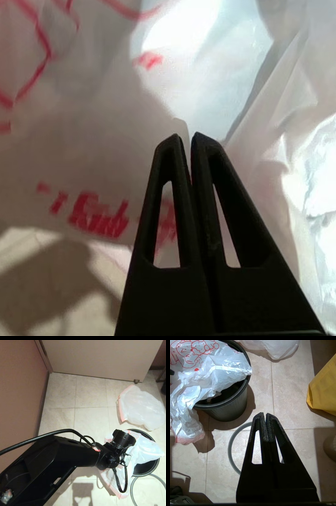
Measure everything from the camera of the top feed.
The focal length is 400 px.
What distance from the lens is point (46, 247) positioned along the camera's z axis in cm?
46.2

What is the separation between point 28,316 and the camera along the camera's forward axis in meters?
0.487

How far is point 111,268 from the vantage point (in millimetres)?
492

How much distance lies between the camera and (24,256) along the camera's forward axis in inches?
18.04

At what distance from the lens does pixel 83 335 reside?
515 mm

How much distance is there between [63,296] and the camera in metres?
0.489
